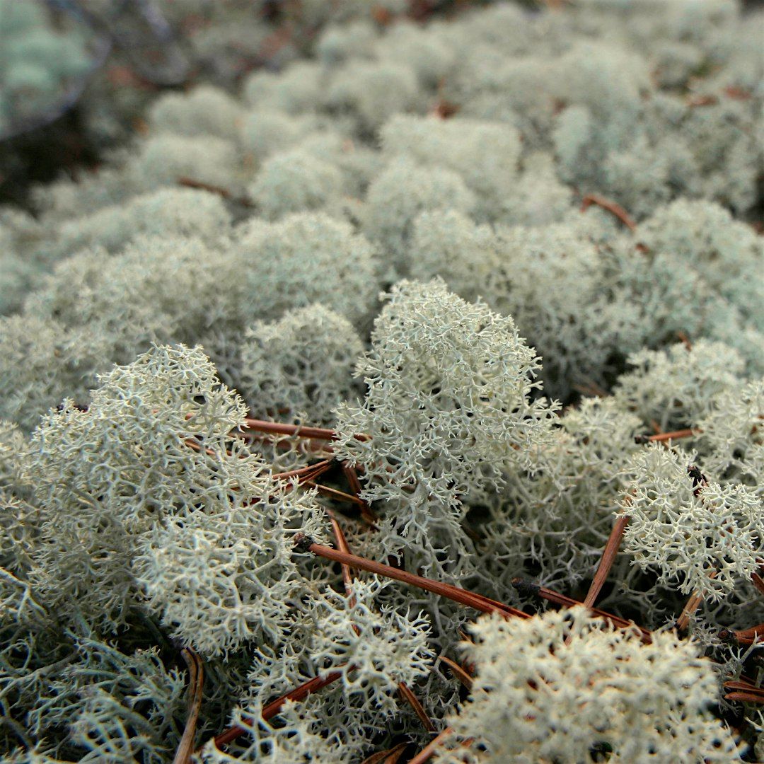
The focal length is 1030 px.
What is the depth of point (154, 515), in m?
0.137
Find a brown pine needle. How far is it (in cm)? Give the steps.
Location: (409, 579)
Edges: (295, 540), (528, 616)
Apparent size = √((528 − 295)² + (616 − 540)²) = 245 px
Physical size ≈ 3.4 cm
Depth = focal length × physical size ÷ apparent size = 1030 × 3.4 ÷ 245 = 14.3 cm
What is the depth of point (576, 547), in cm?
15.3
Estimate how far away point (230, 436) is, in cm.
14.7
